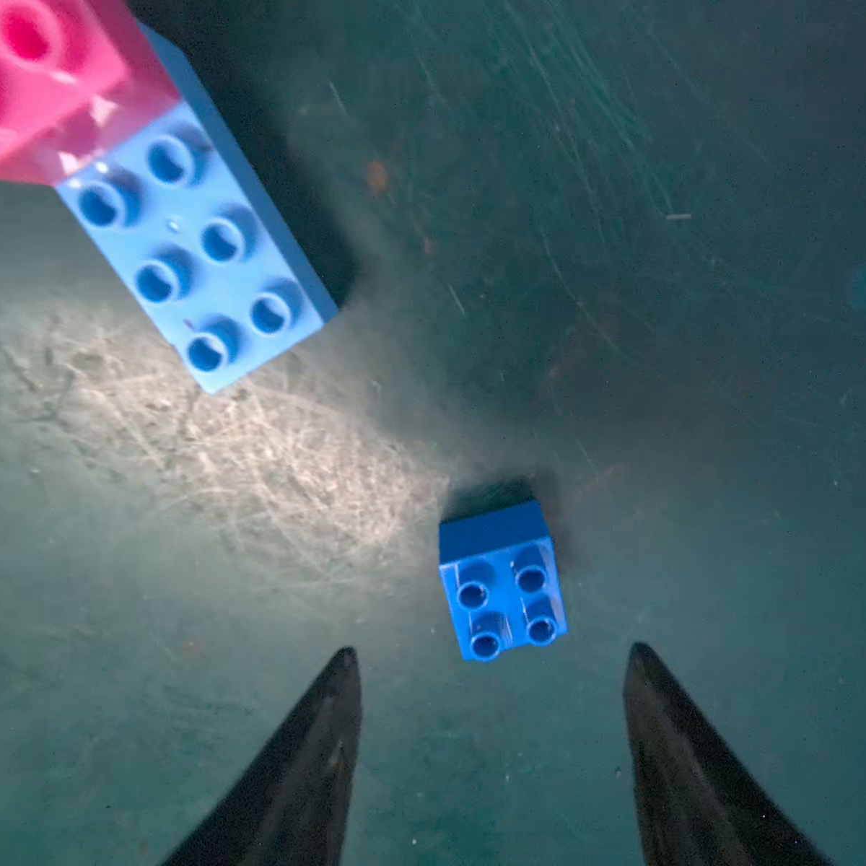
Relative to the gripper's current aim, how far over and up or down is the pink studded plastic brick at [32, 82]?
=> Approximately 0.075 metres to the left and 0.099 metres up.
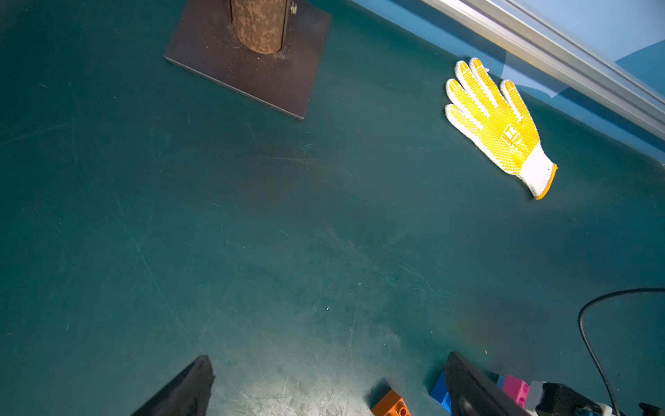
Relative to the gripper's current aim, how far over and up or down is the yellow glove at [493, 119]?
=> Approximately 0.246 metres to the right and 0.056 metres up.
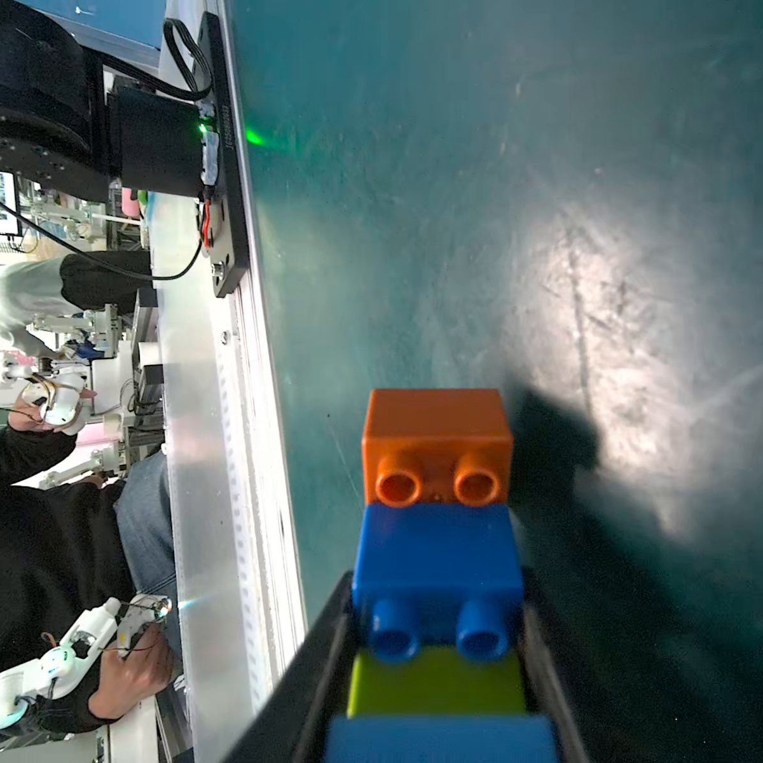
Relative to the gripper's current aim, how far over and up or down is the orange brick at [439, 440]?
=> Approximately 0.002 metres to the right and 0.036 metres up.
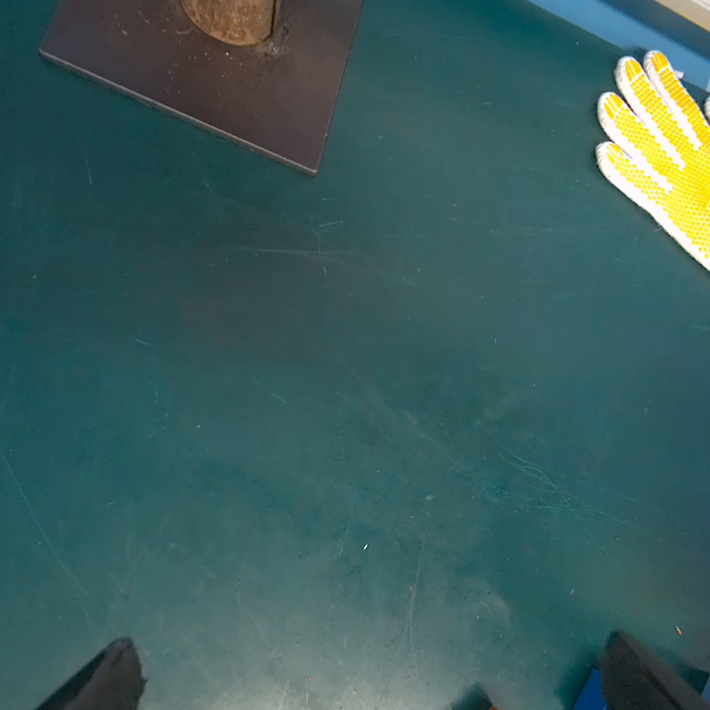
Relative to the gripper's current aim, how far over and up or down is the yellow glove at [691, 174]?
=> Approximately 0.244 metres to the right and 0.054 metres up.
